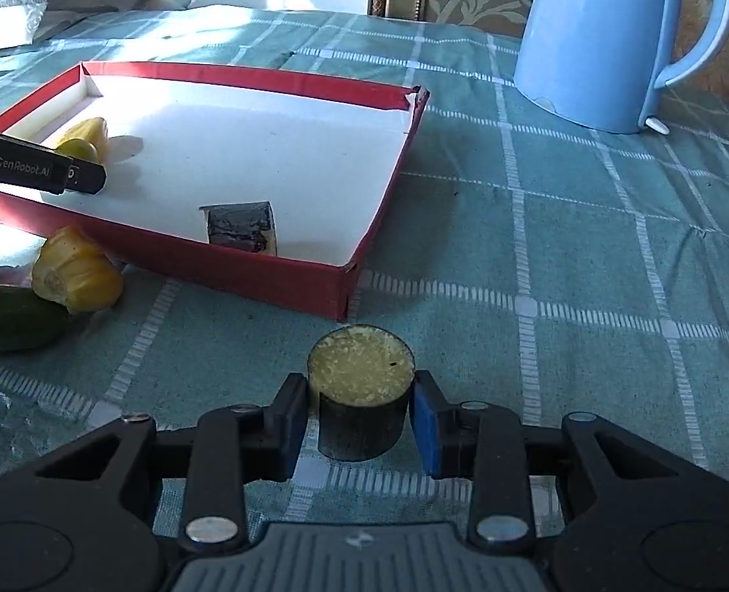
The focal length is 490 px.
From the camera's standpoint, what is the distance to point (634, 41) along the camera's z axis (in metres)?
0.351

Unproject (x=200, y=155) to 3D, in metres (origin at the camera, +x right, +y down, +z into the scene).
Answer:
(-0.112, -0.095, 0.316)

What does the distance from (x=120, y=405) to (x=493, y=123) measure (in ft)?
1.151

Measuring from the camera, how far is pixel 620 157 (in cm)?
37.8

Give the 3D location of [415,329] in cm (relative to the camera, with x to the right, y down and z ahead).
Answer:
(2.4, 1.6, 23.2)

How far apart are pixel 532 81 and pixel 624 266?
9.57 inches

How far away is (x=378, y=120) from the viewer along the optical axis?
13.62 inches

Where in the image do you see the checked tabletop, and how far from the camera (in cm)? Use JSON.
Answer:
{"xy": [595, 256], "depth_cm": 28.0}

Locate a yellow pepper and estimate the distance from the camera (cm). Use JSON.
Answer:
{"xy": [79, 272], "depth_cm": 19.6}

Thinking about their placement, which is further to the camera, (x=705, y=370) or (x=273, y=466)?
(x=705, y=370)

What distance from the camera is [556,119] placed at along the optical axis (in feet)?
1.352

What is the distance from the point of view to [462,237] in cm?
28.0

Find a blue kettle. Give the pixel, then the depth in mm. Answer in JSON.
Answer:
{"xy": [608, 18], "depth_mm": 349}

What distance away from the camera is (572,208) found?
1.020ft

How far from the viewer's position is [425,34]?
545mm

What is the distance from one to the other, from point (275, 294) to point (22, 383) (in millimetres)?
132

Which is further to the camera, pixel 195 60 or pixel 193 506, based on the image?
pixel 195 60

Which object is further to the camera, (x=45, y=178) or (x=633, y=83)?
(x=633, y=83)

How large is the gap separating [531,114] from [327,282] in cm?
30.6

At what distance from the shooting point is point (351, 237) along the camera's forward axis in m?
0.271
